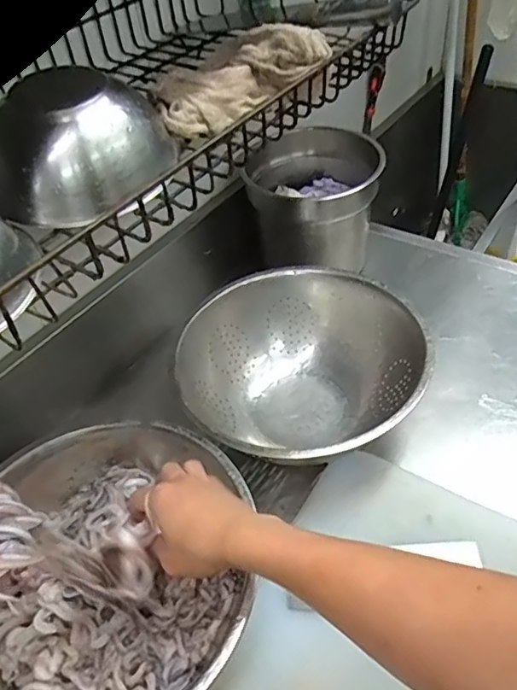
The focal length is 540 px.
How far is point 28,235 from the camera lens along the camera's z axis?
0.427 m

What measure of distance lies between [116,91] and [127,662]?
1.696 feet

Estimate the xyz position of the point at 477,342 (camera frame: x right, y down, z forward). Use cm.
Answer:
(34.4, -0.3, 85.1)

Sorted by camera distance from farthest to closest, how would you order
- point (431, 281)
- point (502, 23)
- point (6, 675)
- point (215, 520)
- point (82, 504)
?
point (502, 23) > point (431, 281) > point (82, 504) > point (6, 675) > point (215, 520)

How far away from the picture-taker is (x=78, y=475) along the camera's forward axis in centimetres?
67.8

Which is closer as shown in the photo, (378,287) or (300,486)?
(300,486)

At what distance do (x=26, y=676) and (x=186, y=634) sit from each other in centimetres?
16.5

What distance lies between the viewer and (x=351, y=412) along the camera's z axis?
759mm

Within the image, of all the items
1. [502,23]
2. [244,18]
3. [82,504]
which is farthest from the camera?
[502,23]

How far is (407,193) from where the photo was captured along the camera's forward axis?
5.222ft

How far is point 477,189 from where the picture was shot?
62.52 inches

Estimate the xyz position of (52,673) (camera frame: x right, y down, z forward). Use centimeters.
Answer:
(-20.0, 31.9, 52.6)

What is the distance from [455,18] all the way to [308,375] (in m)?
1.083

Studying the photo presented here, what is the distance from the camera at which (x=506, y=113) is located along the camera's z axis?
1.344 meters

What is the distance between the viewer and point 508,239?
4.932 ft

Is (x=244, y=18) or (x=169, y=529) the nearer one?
(x=169, y=529)

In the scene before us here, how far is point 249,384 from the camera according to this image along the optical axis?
82.6 cm

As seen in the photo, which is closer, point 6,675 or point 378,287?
point 6,675

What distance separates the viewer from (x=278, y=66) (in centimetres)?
53.0

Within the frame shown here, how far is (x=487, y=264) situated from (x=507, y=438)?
0.355 meters

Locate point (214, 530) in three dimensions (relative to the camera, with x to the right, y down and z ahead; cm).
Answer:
(-3.6, 15.0, 43.7)

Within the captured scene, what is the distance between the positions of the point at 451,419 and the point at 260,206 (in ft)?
1.467

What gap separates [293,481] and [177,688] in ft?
0.874
